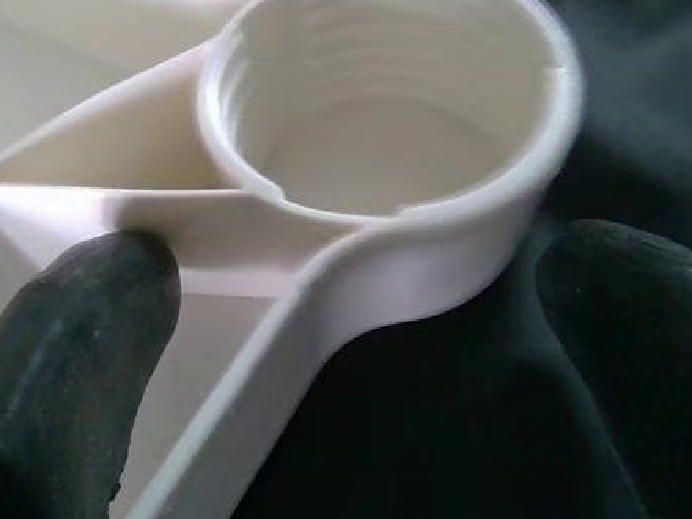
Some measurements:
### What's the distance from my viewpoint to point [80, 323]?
67 millimeters

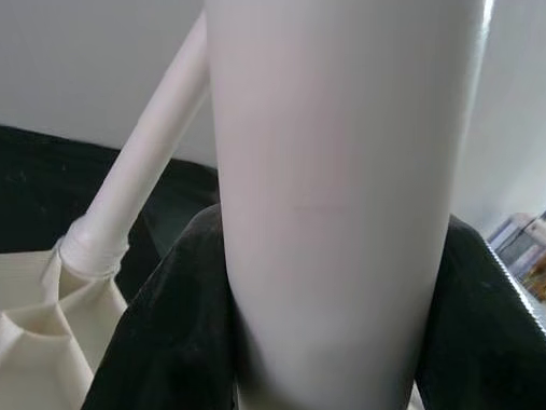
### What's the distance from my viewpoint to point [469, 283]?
61 millimeters

